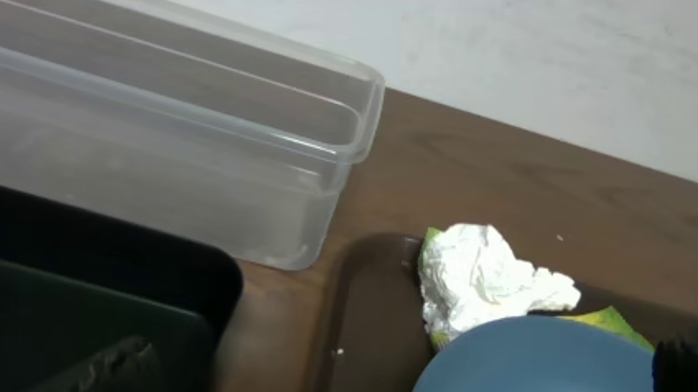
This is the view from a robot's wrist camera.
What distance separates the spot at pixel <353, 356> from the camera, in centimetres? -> 29.6
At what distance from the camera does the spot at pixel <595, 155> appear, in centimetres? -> 60.9
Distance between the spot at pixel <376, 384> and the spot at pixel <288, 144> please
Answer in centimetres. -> 13.4
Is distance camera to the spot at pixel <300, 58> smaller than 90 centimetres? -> yes
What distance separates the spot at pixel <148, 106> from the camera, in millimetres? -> 275
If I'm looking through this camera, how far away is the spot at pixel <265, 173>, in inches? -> 11.5
